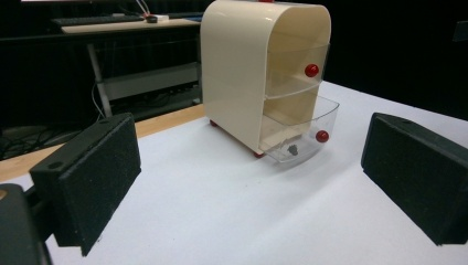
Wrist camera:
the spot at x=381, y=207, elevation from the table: 0.0 centimetres
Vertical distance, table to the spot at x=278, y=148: 4.7 centimetres
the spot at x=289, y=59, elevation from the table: 15.7 centimetres
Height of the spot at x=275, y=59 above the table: 15.8 centimetres
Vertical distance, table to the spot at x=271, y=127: 7.3 centimetres
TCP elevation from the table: 17.0 centimetres
